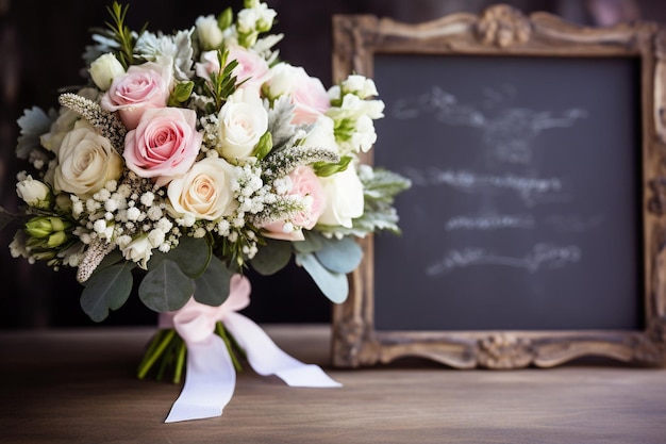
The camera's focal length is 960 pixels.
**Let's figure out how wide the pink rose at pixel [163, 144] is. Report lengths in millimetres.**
64 millimetres

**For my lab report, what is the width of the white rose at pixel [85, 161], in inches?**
2.0 inches

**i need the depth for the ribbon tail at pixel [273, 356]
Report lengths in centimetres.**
85.4 centimetres

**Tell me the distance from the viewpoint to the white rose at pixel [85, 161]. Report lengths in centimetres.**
73.5 centimetres

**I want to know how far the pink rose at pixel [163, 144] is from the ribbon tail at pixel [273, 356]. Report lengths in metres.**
0.233 metres

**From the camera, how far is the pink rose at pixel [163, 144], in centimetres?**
72.3 centimetres

